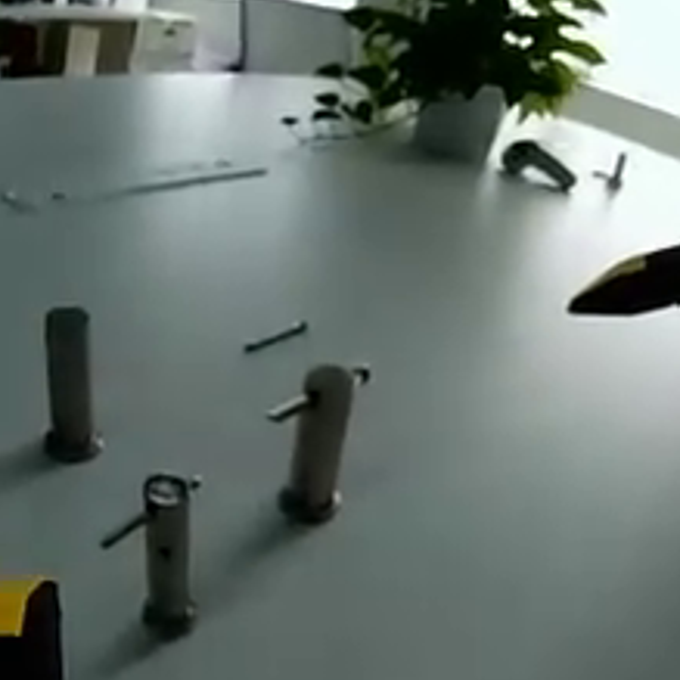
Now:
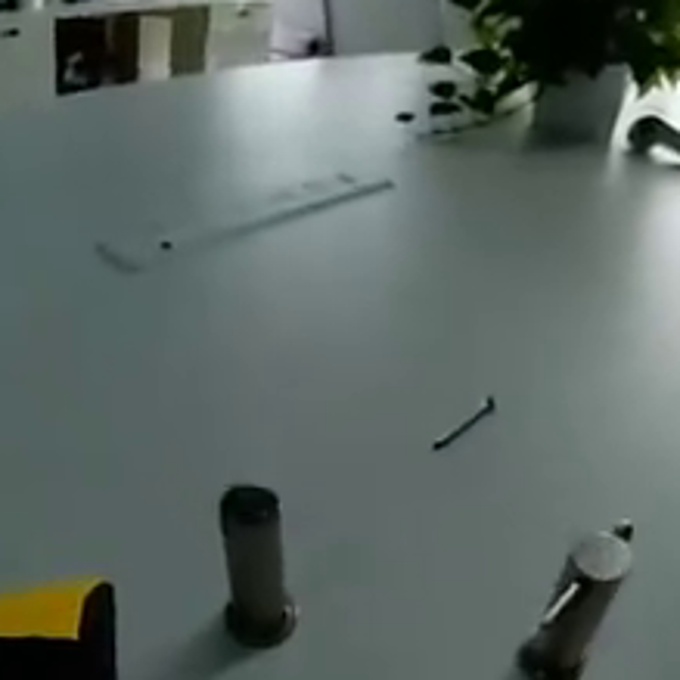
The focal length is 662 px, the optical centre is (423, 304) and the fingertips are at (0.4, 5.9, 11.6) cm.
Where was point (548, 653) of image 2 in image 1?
[298, 490]
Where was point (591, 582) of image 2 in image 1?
[321, 402]
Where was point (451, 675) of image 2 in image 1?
[218, 507]
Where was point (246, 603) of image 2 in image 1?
[60, 420]
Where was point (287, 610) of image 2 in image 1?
[97, 441]
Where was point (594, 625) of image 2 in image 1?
[335, 462]
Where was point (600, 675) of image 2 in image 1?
[353, 519]
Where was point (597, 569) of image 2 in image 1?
[328, 393]
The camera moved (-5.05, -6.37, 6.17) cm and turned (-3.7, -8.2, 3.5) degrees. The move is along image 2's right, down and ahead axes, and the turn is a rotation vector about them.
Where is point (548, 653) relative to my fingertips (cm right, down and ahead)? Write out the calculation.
In image 1: (298, 490)
Lens distortion: too large to triangulate
Depth by eye ≈ 20.4 cm
Right of the camera ≈ 4.3 cm
Down from the camera ≈ 12.1 cm
From the fingertips = (right, down, depth) − fingertips = (4.3, 12.1, 20.4) − (0.4, 5.9, 11.6) = (3.9, 6.2, 8.8) cm
If I closed now, would that point be between the fingertips? no
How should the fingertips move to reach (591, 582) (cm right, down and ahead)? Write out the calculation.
In image 1: (321, 402)
Lens distortion: too large to triangulate
Depth by eye ≈ 18.0 cm
Right of the camera ≈ 5.0 cm
Down from the camera ≈ 8.3 cm
From the fingertips = (right, down, depth) − fingertips = (5.0, 8.3, 18.0) − (0.4, 5.9, 11.6) = (4.6, 2.4, 6.4) cm
If I closed now, would that point be between the fingertips? no
